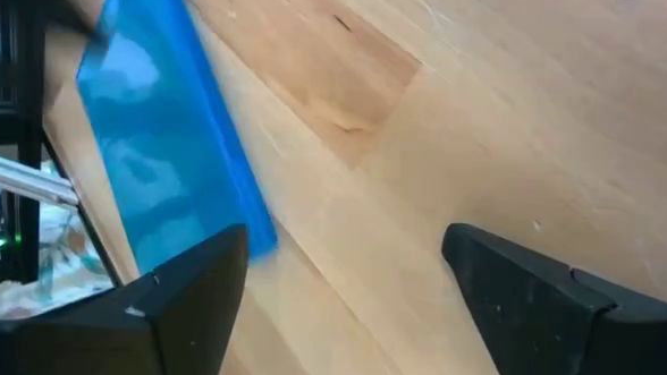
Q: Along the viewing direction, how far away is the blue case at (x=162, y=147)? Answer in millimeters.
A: 173 mm
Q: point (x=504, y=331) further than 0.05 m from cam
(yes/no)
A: yes
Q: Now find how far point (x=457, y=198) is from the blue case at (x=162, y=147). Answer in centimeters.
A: 14.0 cm
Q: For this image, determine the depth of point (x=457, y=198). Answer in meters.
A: 0.092 m
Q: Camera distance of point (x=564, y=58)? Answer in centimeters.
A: 7.4 cm
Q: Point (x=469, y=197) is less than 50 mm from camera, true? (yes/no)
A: no
